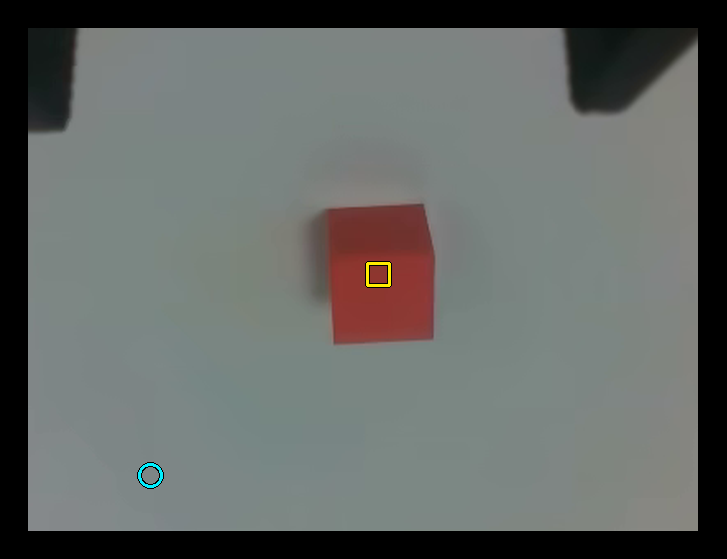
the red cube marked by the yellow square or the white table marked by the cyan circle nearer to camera Of the red cube marked by the yellow square and the white table marked by the cyan circle, nearest the camera position is the red cube.
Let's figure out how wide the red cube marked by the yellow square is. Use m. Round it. The true width of the red cube marked by the yellow square is 0.04 m.
